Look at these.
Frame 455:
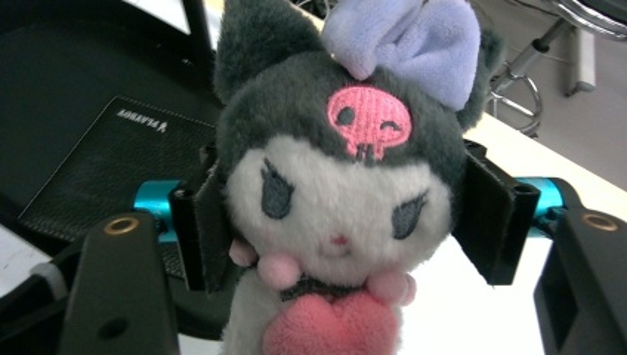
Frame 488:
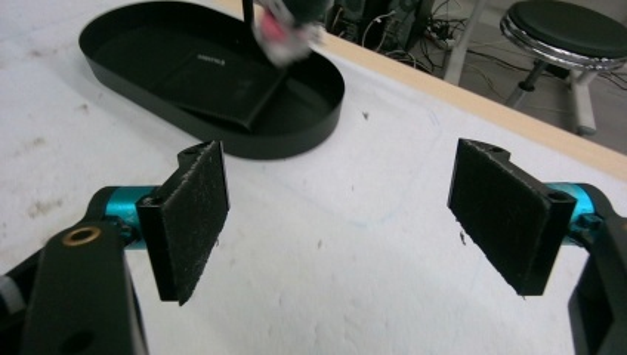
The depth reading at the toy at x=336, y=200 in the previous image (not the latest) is 78 millimeters.
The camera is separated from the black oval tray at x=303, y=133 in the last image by 268 millimeters.
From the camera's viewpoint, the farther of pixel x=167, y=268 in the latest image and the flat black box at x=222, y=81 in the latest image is the flat black box at x=222, y=81 in the latest image.
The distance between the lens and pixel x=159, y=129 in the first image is 204 millimeters.
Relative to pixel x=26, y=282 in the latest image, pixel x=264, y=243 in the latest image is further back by 168 millimeters.
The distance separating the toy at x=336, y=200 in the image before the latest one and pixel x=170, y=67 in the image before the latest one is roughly 215 millimeters.
